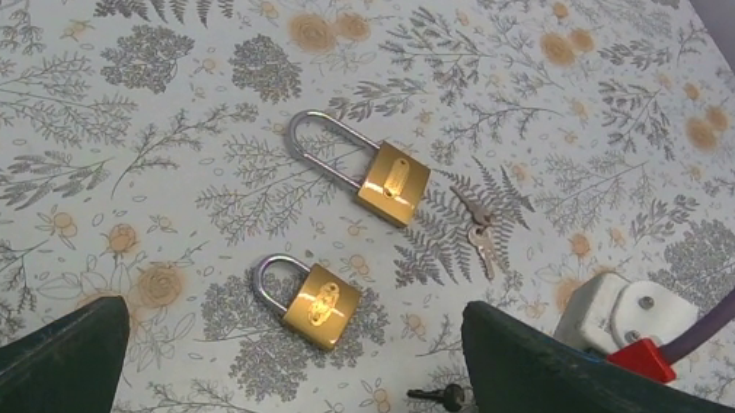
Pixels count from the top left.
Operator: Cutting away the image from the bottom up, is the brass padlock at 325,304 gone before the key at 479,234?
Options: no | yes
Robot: yes
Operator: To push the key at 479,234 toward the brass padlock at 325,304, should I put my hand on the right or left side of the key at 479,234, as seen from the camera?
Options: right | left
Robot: right
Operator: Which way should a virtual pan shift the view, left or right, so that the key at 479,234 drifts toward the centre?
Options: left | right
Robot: right
